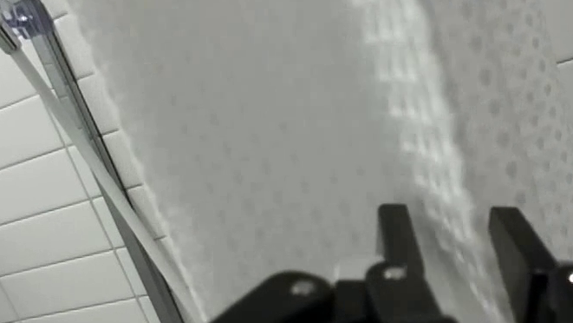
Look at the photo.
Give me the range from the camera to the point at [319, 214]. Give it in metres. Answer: 0.213 m
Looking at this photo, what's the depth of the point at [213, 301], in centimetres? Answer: 22.6 cm
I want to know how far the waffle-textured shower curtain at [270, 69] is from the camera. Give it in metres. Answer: 0.213 m
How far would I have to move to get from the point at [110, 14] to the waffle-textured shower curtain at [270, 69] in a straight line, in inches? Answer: 2.2 in
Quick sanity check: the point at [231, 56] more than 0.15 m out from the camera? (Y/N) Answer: Y
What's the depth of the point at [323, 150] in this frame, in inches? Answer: 8.3 in
